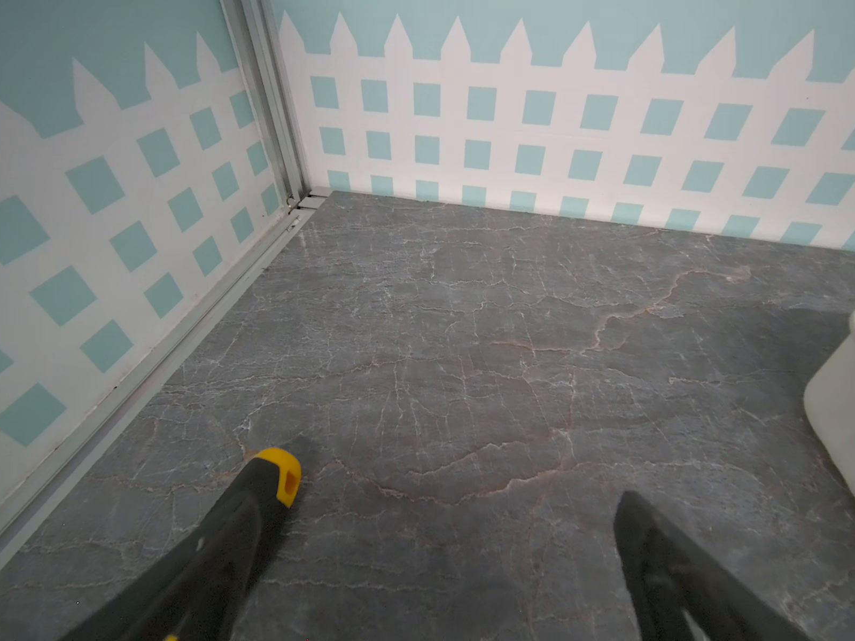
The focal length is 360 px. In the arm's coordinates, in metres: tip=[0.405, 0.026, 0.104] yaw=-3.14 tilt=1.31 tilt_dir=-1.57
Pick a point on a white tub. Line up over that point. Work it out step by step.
White tub: pixel (854, 388)
Where the gripper would land: (428, 605)
Gap right in the image: about 0.221 m
Gap up in the image: about 0.078 m
Image right, in the arm's axes = (cos(yaw), sin(yaw)) = (cos(-3.14), sin(-3.14)) = (-1.000, -0.002)
Image up, in the arm's axes = (-sin(yaw), cos(yaw)) = (0.002, -1.000)
Move = gap right * image right + gap up * image up = 0.221 * (-1.000, -0.002) + 0.078 * (0.002, -1.000) = (-0.221, -0.078) m
Target = tip + move = (0.405, 0.026) + (-0.221, -0.078) = (0.184, -0.052) m
Length of the move = sqrt((-0.221)^2 + (-0.078)^2) = 0.234 m
Lined up already (within 0.02 m)? 0.234 >= 0.02, so no
